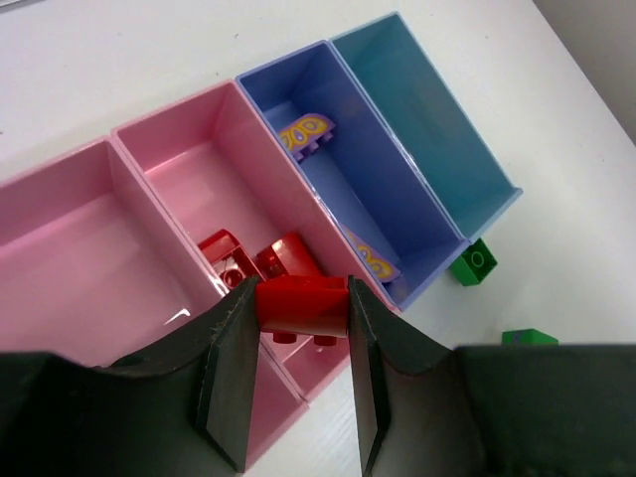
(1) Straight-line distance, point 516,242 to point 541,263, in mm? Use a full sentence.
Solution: Going straight from point 516,242 to point 541,263 covers 37 millimeters.
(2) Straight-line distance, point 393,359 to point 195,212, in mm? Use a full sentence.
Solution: Going straight from point 393,359 to point 195,212 covers 220 millimeters.
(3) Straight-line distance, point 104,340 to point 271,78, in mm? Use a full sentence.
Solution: Going straight from point 104,340 to point 271,78 covers 190 millimeters.
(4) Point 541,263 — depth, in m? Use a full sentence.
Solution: Measured from the camera, point 541,263 is 0.392 meters away.
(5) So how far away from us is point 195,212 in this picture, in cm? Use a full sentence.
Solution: The range from the camera to point 195,212 is 26.3 centimeters.
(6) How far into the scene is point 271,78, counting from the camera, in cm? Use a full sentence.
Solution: The distance from the camera to point 271,78 is 25.1 centimeters.
